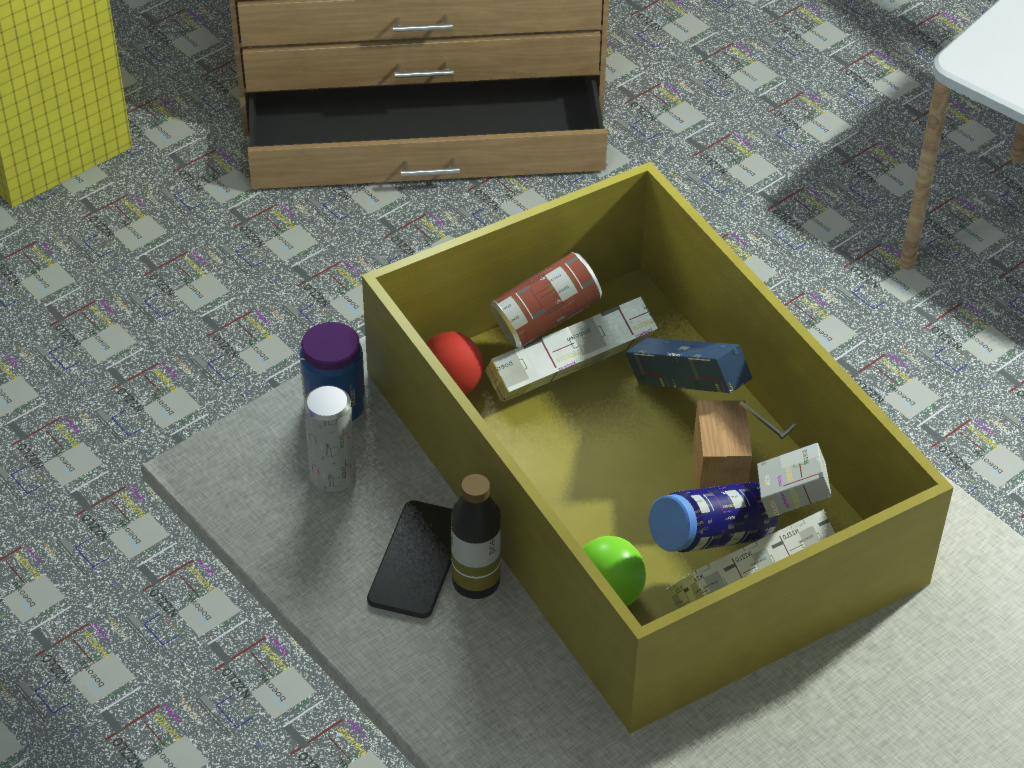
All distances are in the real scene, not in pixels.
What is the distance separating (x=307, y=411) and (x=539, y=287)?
13.16 inches

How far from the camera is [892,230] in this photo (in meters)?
4.011

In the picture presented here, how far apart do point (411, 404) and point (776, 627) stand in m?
0.517

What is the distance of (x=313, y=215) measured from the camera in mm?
4024

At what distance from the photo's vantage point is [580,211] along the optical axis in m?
2.663

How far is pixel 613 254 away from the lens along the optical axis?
2754mm

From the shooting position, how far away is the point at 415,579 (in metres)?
2.454

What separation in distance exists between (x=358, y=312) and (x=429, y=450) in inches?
51.65

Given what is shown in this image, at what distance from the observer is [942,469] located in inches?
142.64

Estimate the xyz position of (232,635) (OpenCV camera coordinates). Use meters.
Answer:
(-0.432, 0.389, 3.383)

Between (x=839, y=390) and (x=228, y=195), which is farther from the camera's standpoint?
(x=228, y=195)

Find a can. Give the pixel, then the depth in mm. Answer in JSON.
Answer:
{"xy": [330, 439], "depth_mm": 2474}

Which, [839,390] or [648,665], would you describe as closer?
[648,665]

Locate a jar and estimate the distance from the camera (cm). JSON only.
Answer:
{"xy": [710, 518], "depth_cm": 232.3}

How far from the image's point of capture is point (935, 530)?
2.386 metres

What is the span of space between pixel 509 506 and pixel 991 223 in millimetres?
1903

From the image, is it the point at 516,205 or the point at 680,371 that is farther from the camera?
the point at 516,205

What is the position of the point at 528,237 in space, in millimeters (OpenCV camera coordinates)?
(20, -177, 2645)

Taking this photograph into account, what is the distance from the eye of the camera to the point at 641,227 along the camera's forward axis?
9.013 ft
